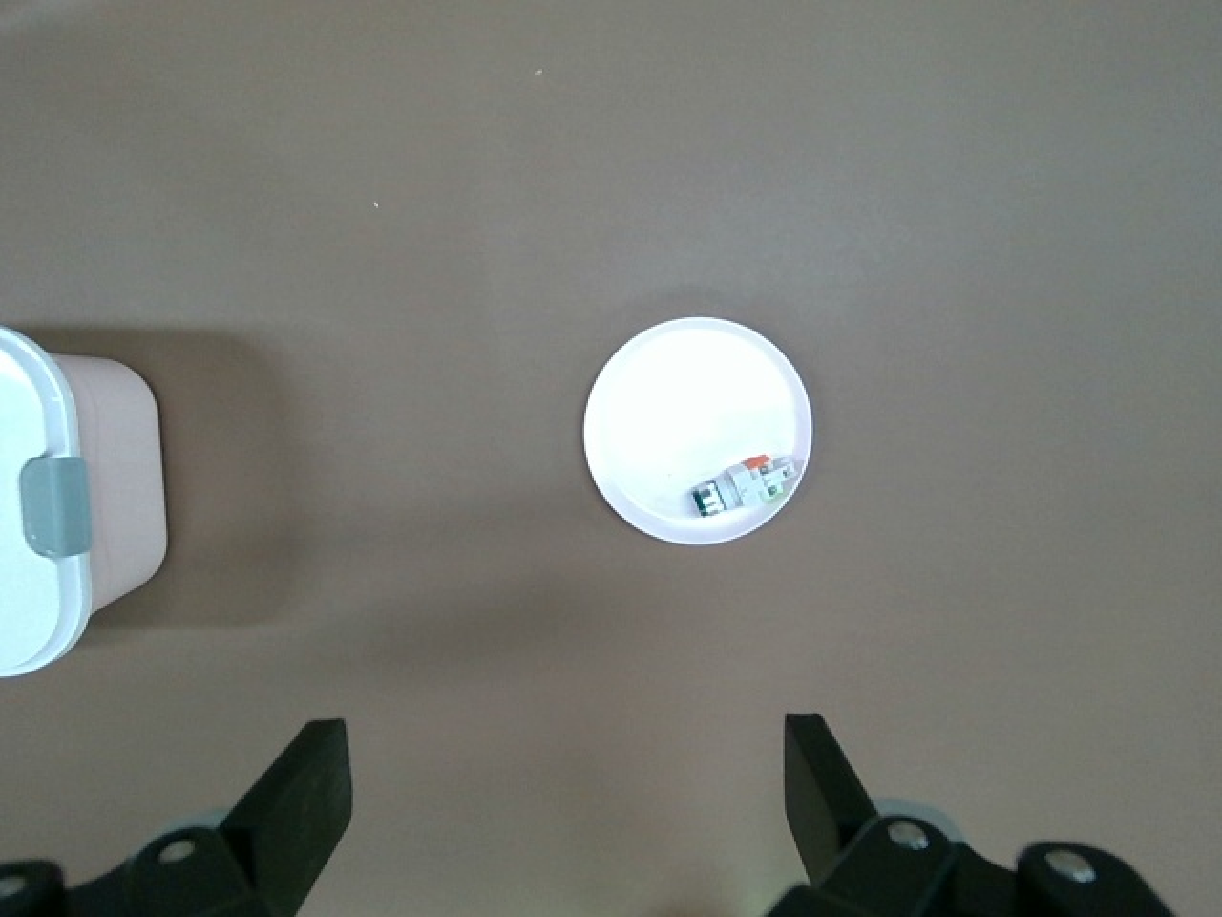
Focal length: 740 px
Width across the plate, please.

My estimate is 0.185 m.

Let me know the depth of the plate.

0.609 m.

